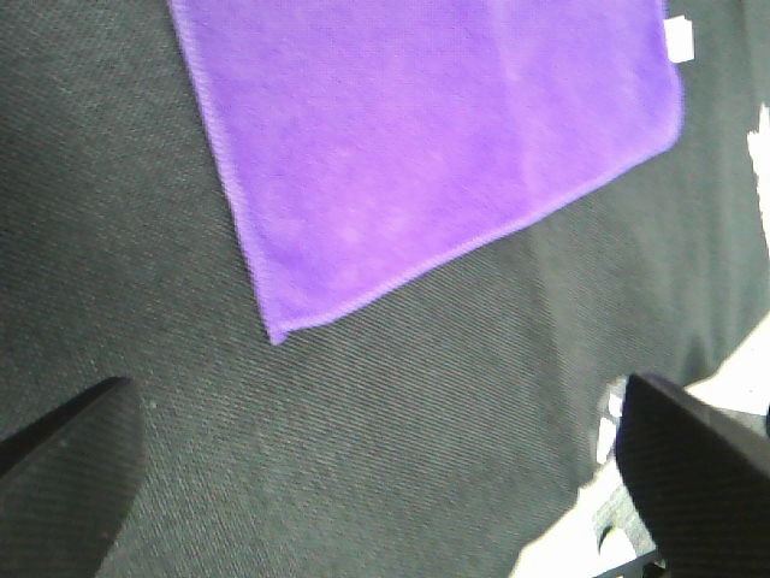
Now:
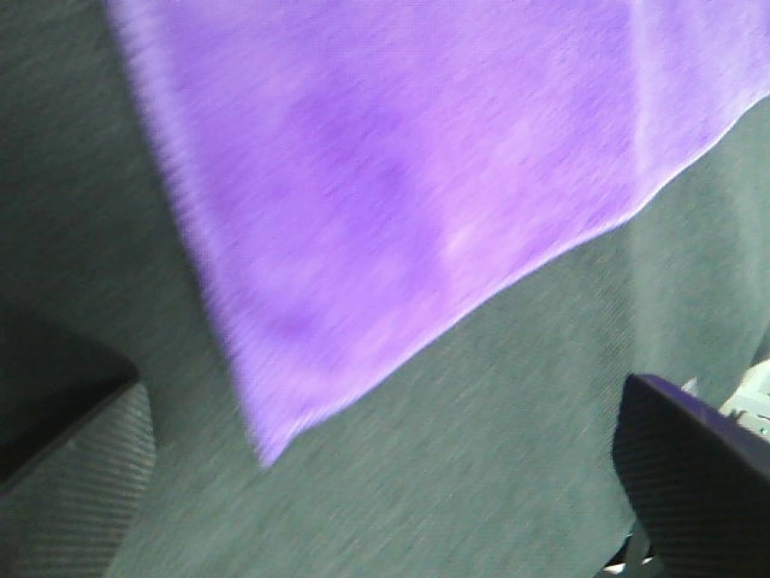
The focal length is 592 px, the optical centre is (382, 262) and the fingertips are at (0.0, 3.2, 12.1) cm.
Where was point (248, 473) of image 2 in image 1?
[262, 347]
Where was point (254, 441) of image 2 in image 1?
[266, 327]
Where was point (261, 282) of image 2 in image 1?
[269, 228]
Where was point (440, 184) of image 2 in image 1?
[383, 186]
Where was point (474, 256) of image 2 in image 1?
[412, 238]
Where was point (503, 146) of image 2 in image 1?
[427, 166]
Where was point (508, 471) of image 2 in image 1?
[457, 413]
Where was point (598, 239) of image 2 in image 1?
[510, 238]
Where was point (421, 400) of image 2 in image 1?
[382, 336]
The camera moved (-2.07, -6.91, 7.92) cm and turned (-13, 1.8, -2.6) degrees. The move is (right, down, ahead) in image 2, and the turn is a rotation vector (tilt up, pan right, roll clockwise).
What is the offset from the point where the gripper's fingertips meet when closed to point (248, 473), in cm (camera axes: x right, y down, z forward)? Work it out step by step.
In image 1: (262, 347)
Lens distortion: small
Corrected for the turn = (262, 347) rotated by (13, -1.8, 2.6) degrees = (242, 206)
Parallax in y = 206 − 473 = -267 px
Pixels from centre = 206 − 262 = -56 px
Depth = (focal length × move down − pixels from centre × move ahead) ÷ parallax = (592 × (-6.91) − (-56) × 7.92) ÷ (-267) = (-4090.72 − (-443.52)) ÷ (-267) = -3647.2 ÷ (-267) = 13.7 cm
Right of the camera = (x − centre x) × depth ÷ focal length = (248 − 382) × 13.7 ÷ 592 = -3.1 cm
Down from the camera = (y − centre y) × depth ÷ focal length = (473 − 262) × 13.7 ÷ 592 = 4.9 cm
Offset = (right, down, depth) − fingertips = (-3.1, 4.9, 13.7) − (0.0, 3.2, 12.1) = (-3.1, 1.7, 1.6) cm
Between the fingers? no
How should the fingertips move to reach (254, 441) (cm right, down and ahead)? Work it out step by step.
In image 1: (266, 327)
Lens distortion: small
Corrected for the turn = (266, 327) rotated by (13, -1.8, 2.6) degrees = (246, 186)
Parallax in y = 186 − 441 = -255 px
Pixels from centre = 186 − 262 = -76 px
Depth = (focal length × move down − pixels from centre × move ahead) ÷ parallax = (592 × (-6.91) − (-76) × 7.92) ÷ (-255) = (-4090.72 − (-601.92)) ÷ (-255) = -3488.8 ÷ (-255) = 13.7 cm
Right of the camera = (x − centre x) × depth ÷ focal length = (254 − 382) × 13.7 ÷ 592 = -3.0 cm
Down from the camera = (y − centre y) × depth ÷ focal length = (441 − 262) × 13.7 ÷ 592 = 4.1 cm
Offset = (right, down, depth) − fingertips = (-3.0, 4.1, 13.7) − (0.0, 3.2, 12.1) = (-3.0, 0.9, 1.6) cm
Between the fingers? maybe
